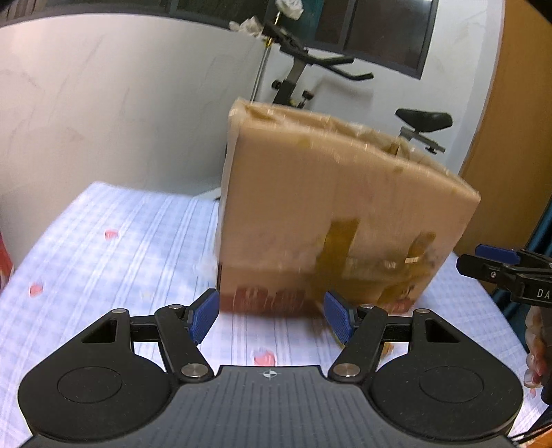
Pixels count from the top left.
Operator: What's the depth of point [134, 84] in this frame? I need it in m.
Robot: roughly 0.805 metres
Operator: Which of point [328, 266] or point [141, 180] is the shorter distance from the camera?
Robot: point [328, 266]
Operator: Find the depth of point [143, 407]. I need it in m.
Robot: roughly 0.041 metres
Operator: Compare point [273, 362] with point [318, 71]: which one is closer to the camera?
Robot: point [273, 362]
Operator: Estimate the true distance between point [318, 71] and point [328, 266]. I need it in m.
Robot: roughly 1.317 metres
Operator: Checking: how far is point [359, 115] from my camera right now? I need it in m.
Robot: roughly 1.181 metres
